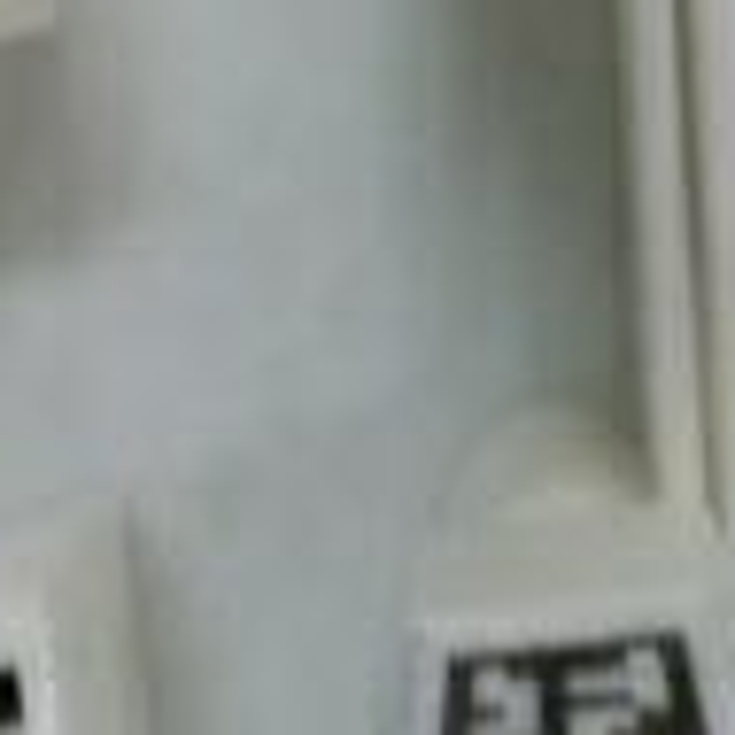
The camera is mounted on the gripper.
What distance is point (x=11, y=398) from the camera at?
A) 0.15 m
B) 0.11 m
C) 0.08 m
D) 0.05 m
A
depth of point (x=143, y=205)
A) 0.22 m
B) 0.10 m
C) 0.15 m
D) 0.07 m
C
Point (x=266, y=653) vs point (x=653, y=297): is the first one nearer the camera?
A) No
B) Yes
A
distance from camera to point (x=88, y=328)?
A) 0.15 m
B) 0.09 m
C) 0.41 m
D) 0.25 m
A
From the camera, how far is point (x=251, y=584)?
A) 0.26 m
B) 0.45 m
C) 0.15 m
C
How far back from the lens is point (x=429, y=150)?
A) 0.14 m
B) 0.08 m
A
